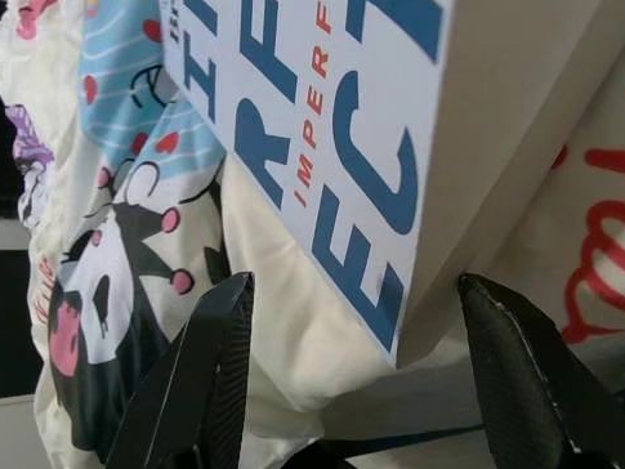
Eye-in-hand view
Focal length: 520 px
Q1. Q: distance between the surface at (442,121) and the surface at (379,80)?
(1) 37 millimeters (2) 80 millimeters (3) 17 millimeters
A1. (3)

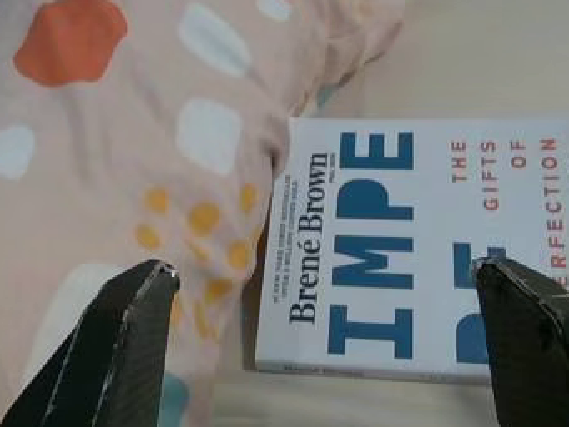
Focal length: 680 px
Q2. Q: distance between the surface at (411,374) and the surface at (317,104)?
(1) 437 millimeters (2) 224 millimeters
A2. (2)

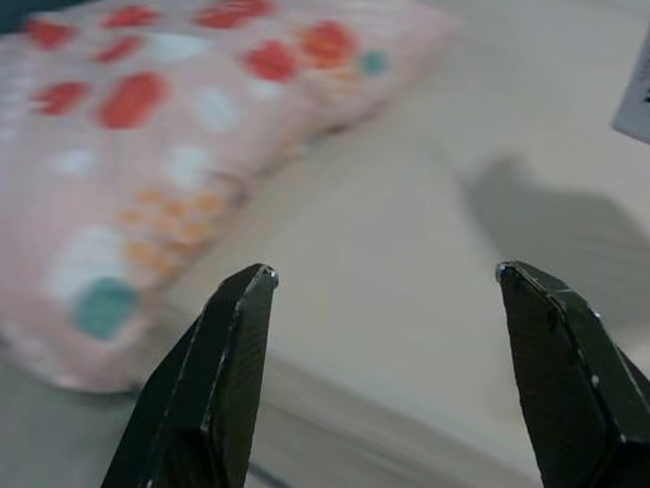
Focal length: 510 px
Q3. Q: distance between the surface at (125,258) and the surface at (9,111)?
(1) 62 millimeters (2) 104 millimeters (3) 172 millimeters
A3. (3)

